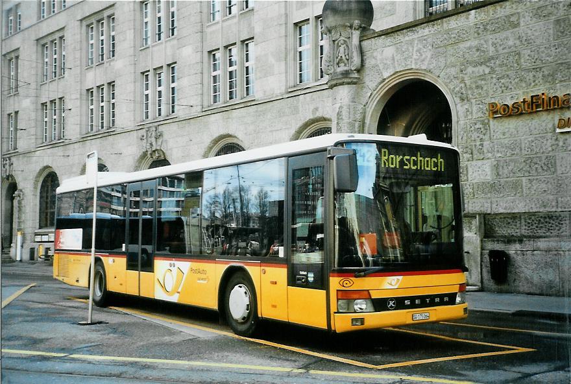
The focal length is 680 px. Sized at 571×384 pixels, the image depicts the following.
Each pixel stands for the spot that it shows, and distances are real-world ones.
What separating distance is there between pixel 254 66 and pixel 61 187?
11011 mm

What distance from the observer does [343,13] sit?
2011 centimetres

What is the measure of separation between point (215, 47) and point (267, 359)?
22464 millimetres

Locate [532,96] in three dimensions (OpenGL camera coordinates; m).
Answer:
(5.92, 2.28, -16.42)

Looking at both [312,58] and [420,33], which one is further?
[312,58]

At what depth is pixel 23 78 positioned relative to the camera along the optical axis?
4256cm

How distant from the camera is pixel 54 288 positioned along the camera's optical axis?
2008 cm

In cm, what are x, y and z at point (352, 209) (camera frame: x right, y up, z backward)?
(83, -22, -851)

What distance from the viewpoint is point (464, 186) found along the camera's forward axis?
698 inches

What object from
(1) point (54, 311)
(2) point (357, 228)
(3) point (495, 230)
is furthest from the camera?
(3) point (495, 230)

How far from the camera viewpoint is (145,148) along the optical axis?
32.6m

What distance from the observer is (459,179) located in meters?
9.59

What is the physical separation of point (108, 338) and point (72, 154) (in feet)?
99.7

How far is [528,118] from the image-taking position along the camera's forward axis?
54.2 feet

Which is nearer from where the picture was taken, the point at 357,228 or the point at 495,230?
the point at 357,228

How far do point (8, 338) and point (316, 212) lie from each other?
5.09 metres

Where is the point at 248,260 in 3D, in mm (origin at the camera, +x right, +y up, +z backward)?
(-551, -1029, -10297)

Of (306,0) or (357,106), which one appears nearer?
(357,106)

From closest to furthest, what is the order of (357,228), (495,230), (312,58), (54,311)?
(357,228), (54,311), (495,230), (312,58)

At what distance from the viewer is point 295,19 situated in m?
25.3

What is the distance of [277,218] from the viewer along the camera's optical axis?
9719 mm

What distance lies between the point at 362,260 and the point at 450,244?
4.83ft

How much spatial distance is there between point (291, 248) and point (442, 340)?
2589mm
